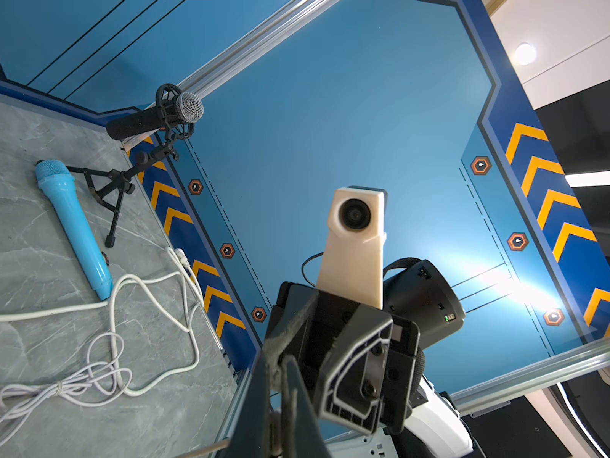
Can you estimate how far the spot at pixel (x=172, y=45) is from the spot at pixel (x=218, y=246) in mm? No need to be exact. 473 mm
Is the spot at pixel (x=369, y=262) nearer to the camera than the spot at pixel (x=1, y=219), or the other way round? the spot at pixel (x=369, y=262)
How far away from the viewer does the spot at pixel (x=101, y=387) sit in mm? No need to be exact. 341 mm
How far does the camera sit from the spot at pixel (x=533, y=72) in mm? No need to be exact. 1703 mm
How much distance separates the camera from the spot at pixel (x=172, y=45) in mm? No need to be exact. 535 mm
I want to know how far the spot at pixel (x=121, y=125) is from the spot at pixel (x=101, y=387). I need it in mm. No need to be exact. 458 mm
